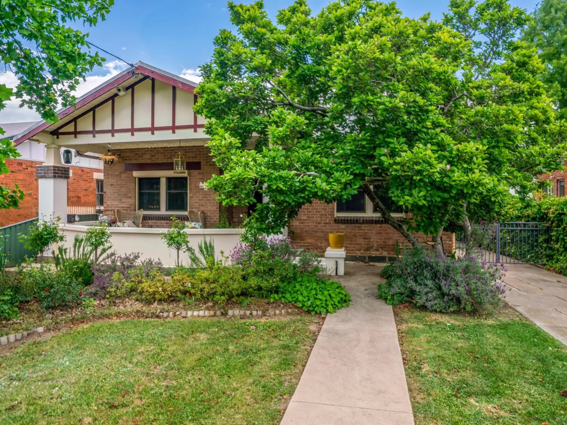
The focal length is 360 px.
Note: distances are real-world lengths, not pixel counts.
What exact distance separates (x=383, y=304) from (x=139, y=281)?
4295mm

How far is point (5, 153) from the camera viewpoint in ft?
13.8

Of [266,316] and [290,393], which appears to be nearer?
[290,393]

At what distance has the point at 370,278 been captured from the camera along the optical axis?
806cm

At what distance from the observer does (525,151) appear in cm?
670

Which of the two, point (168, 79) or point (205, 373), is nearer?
point (205, 373)

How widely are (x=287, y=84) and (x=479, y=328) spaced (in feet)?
17.1

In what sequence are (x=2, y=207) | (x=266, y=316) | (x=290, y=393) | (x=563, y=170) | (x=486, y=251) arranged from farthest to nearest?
1. (x=486, y=251)
2. (x=563, y=170)
3. (x=266, y=316)
4. (x=2, y=207)
5. (x=290, y=393)

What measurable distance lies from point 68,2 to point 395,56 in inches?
191

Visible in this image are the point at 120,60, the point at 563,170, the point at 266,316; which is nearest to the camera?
the point at 266,316

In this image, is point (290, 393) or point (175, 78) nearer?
point (290, 393)

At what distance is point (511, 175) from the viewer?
258 inches

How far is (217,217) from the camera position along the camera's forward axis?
11.2 meters

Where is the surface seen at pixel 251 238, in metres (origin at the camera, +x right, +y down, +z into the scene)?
(-0.60, 0.50, 6.78)

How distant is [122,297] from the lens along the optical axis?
20.3ft

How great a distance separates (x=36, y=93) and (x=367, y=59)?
489 centimetres

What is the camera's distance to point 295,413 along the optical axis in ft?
9.77

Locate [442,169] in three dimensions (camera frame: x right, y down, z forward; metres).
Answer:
(2.08, -0.56, 4.77)

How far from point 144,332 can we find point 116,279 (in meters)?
1.90

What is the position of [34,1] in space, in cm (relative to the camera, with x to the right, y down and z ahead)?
(-292, -247, 419)

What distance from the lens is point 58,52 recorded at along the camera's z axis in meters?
4.98

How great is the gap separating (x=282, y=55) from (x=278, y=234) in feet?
11.1

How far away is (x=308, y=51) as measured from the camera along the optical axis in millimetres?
6237
